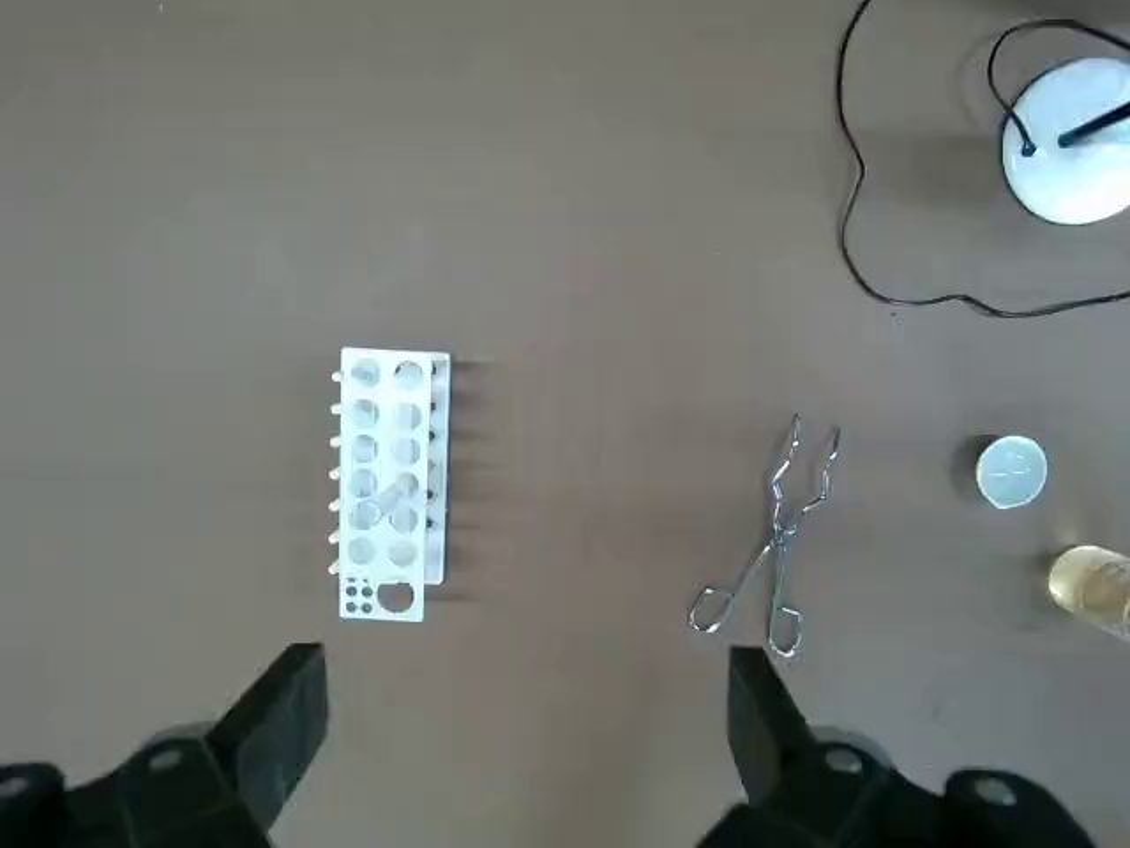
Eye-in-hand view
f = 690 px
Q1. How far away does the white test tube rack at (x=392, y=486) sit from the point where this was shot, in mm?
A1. 551 mm

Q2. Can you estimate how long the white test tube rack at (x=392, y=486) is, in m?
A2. 0.219 m

